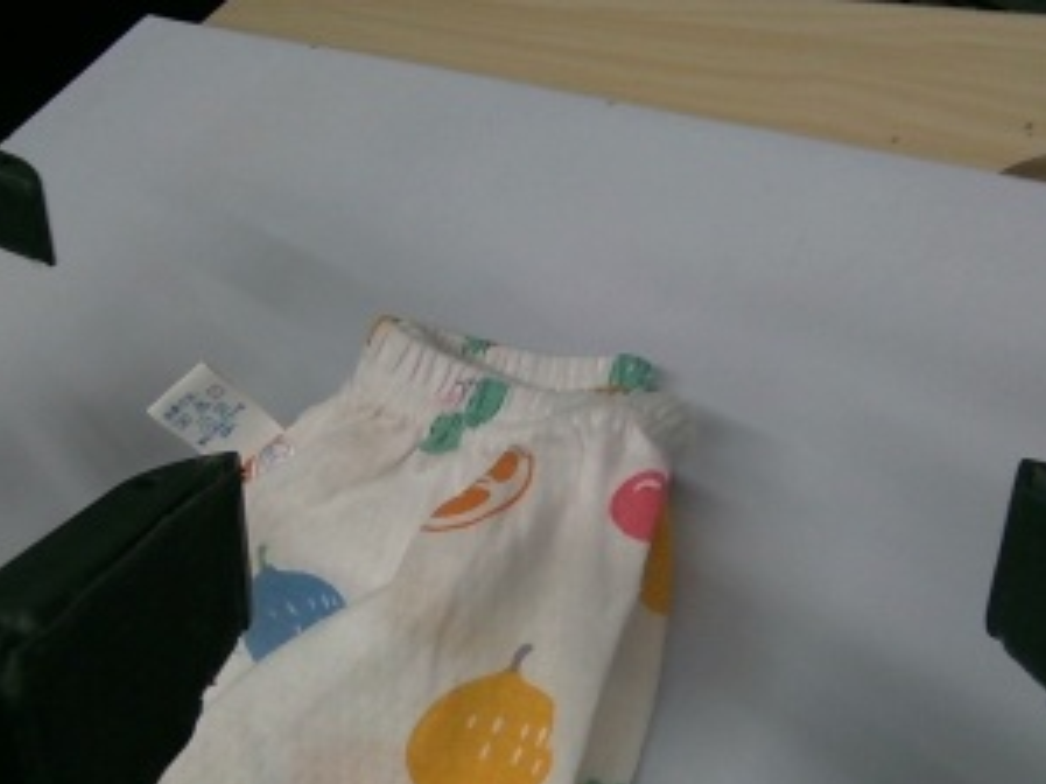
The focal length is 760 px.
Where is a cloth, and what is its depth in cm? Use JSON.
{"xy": [432, 698], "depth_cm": 15.1}
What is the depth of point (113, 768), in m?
0.061
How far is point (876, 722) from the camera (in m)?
0.140
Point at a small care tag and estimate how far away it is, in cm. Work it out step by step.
Position in the image: (204, 411)
Opposite edges: (194, 446), (236, 394)
Apparent size = √((236 − 194)² + (446 − 394)²) = 67 px
Real size ≈ 1.9 cm
Distance = focal length × real size / apparent size = 760 × 1.9 / 67 = 21.6 cm
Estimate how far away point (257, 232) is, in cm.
31.1
